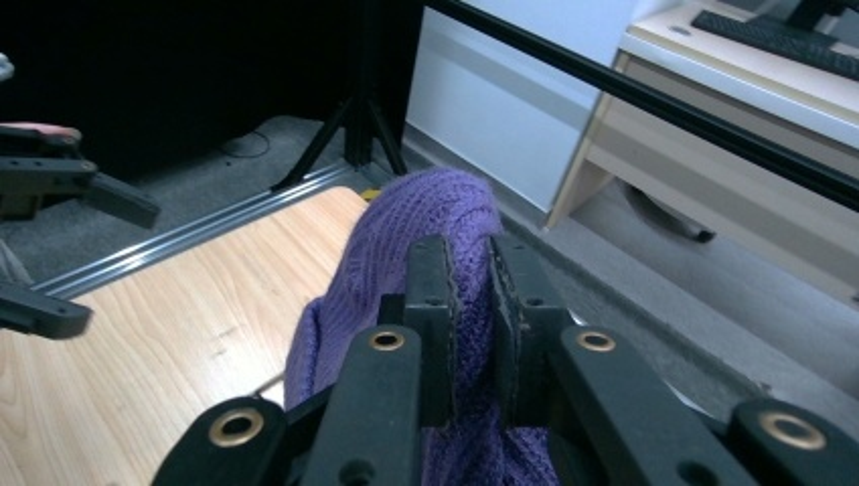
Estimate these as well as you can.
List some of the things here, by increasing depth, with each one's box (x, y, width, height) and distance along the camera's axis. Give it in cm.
1. white desk: [547, 6, 312, 300]; 95.8 cm
2. black keyboard: [691, 10, 168, 71]; 109.3 cm
3. black tripod stand: [271, 0, 136, 190]; 158.7 cm

